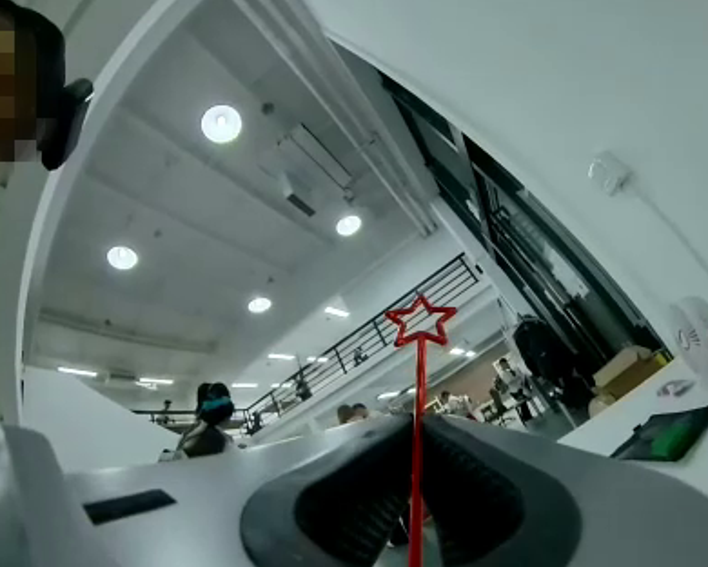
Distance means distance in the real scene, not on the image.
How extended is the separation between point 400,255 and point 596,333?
4401 millimetres

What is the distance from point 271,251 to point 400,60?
4793 millimetres

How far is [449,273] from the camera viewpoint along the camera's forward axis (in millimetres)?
5232

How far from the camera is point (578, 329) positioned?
2.113 meters

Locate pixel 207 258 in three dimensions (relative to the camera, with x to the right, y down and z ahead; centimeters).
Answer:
(-283.7, -46.0, 517.7)

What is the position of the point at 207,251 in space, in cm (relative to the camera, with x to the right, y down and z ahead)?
(-279.0, -58.7, 508.1)

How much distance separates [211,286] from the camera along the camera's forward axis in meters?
5.669

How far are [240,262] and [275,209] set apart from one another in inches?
54.12

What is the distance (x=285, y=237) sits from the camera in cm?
545.1

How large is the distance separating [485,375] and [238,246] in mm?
5310

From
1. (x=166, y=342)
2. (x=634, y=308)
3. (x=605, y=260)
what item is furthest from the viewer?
(x=166, y=342)

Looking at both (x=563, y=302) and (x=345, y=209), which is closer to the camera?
(x=563, y=302)

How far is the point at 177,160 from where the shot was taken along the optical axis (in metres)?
3.806

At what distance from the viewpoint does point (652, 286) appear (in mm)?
484

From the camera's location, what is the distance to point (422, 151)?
13.033 ft

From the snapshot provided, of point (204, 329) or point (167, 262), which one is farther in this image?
point (204, 329)

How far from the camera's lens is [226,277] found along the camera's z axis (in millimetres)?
5643
